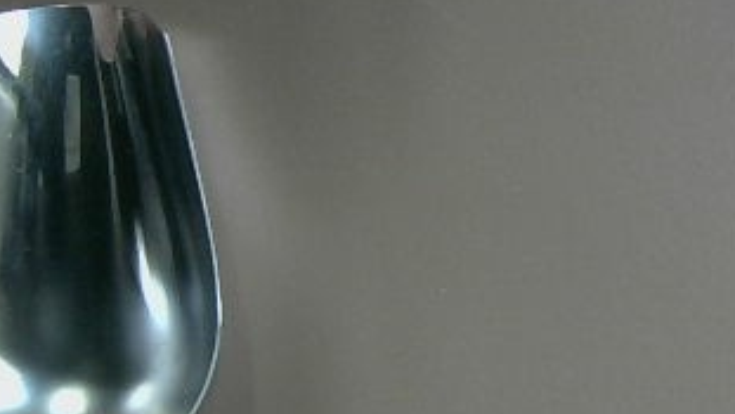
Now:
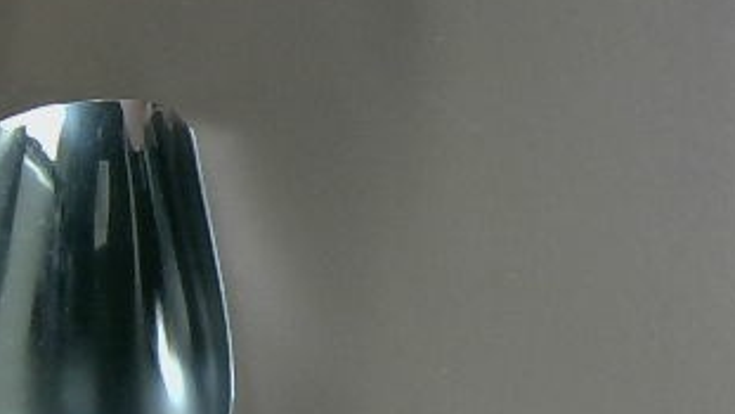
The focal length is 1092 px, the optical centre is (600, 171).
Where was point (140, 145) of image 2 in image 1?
[111, 55]
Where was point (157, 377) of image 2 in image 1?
[139, 301]
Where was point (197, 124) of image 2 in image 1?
[172, 29]
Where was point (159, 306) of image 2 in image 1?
[138, 227]
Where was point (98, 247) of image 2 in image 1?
[70, 167]
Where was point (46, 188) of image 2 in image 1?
[9, 103]
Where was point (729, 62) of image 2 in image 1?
out of view
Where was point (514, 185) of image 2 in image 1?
[515, 93]
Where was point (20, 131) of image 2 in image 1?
out of view
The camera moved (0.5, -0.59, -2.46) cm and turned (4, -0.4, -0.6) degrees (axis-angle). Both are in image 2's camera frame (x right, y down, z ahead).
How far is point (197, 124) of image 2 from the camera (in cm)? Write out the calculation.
Same point in image 1: (172, 29)
Lens distortion: small
With the camera's turn undone = (172, 29) rotated by (-4, 0.4, 0.6) degrees = (185, 102)
Disparity in y = 102 - 124 = -22 px
Pixels from centre = 102 - 171 = -69 px
Depth = (focal length × move down - pixels from centre × move ahead) / disparity = (1092 × (-0.59) - (-69) × (-2.46)) / (-22) = (-644.28 - 169.74) / (-22) = -814.02 / (-22) = 37.0 cm
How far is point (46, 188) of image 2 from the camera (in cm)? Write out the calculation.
Same point in image 1: (9, 103)
Lens distortion: small
With the camera's turn undone = (9, 103) rotated by (-4, 0.4, 0.6) degrees = (20, 173)
Disparity in x = 20 - 46 = -26 px
Pixels from centre = 20 - 600 = -580 px
Depth = (focal length × move right - pixels from centre × move ahead) / disparity = (1092 × 0.5 - (-580) × (-2.46)) / (-26) = (546 - 1426.8) / (-26) = -880.8 / (-26) = 33.9 cm
